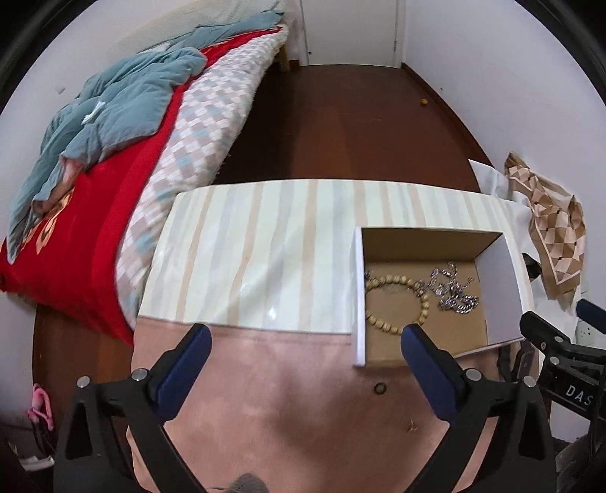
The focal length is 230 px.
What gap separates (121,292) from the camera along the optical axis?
252 mm

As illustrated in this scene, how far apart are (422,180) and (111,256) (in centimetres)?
106.4

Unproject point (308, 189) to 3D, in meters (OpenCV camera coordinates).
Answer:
(0.005, -0.096, 0.318)

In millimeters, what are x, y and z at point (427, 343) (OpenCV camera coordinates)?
(53, 37, 86)

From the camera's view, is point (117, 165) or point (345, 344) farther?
point (117, 165)

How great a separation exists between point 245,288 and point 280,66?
82.29 inches

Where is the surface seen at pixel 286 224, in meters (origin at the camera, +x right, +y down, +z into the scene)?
(-0.023, -0.042, 0.292)

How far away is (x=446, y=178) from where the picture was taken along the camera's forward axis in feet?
2.88

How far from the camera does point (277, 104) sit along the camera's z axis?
1230mm

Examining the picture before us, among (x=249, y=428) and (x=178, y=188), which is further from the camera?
(x=178, y=188)

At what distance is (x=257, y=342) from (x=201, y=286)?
0.331ft

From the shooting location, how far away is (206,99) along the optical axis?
45.8 centimetres

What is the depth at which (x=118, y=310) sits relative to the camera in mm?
255

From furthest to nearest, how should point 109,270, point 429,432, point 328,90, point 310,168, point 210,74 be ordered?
1. point 328,90
2. point 310,168
3. point 210,74
4. point 109,270
5. point 429,432

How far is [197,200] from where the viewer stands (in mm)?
333

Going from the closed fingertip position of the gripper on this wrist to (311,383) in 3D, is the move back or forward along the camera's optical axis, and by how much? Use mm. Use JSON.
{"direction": "forward", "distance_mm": 83}

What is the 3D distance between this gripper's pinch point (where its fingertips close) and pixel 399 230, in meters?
0.13

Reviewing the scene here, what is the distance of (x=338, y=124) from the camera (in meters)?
1.08

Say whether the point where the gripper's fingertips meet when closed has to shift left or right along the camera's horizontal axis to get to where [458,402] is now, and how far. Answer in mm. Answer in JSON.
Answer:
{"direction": "right", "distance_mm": 52}

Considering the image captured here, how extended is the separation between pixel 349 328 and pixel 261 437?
6.08 inches

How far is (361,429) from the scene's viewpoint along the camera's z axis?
186 millimetres

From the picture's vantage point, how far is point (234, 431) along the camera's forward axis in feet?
0.63

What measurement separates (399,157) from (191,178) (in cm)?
92.4

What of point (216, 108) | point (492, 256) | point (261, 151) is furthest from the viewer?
point (261, 151)

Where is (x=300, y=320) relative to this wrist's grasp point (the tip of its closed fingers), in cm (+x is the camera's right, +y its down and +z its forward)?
(-0.4, 3.3, 11.2)

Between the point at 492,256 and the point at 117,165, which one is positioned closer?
the point at 492,256
